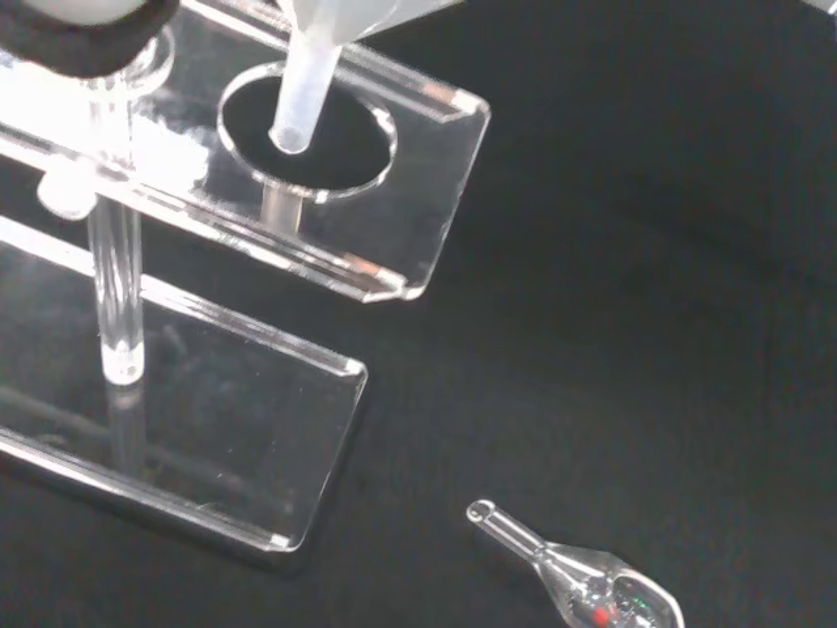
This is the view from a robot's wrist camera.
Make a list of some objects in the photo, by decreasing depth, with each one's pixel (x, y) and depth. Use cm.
1. clear acrylic rack: [117, 380], 34.6 cm
2. glass tube: [114, 228], 25.9 cm

